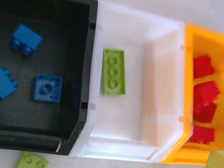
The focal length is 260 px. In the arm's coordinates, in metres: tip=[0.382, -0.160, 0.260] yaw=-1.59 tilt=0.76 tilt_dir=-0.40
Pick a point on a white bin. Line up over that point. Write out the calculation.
White bin: at (157, 74)
Where the gripper would land: (14, 142)
Gap right in the picture ≈ 0.188 m
Gap up in the picture ≈ 0.086 m
Picture right, in the arm's axes = (cos(yaw), sin(yaw)) = (cos(-1.59), sin(-1.59)) = (-0.019, -1.000)
Picture up, in the arm's axes = (-sin(yaw), cos(yaw)) = (1.000, -0.019)
Move = gap right * picture right + gap up * picture up = 0.188 * (-0.019, -1.000) + 0.086 * (1.000, -0.019) = (0.082, -0.190) m
New position = tip + move = (0.382, -0.160) + (0.082, -0.190) = (0.464, -0.350) m
Length of the move = sqrt(0.082^2 + (-0.190)^2) = 0.207 m
Already lined up (within 0.02 m)? 0.207 >= 0.02, so no
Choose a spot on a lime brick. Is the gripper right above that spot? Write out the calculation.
Lime brick: at (114, 71)
Where the gripper would land: (14, 142)
Gap right in the picture ≈ 0.136 m
Gap up in the picture ≈ 0.092 m
Picture right, in the arm's axes = (cos(yaw), sin(yaw)) = (cos(-1.59), sin(-1.59)) = (-0.019, -1.000)
Picture up, in the arm's axes = (-sin(yaw), cos(yaw)) = (1.000, -0.019)
Move = gap right * picture right + gap up * picture up = 0.136 * (-0.019, -1.000) + 0.092 * (1.000, -0.019) = (0.089, -0.138) m
New position = tip + move = (0.382, -0.160) + (0.089, -0.138) = (0.471, -0.298) m
Length of the move = sqrt(0.089^2 + (-0.138)^2) = 0.164 m
Lined up (within 0.02 m)? 0.164 >= 0.02, so no
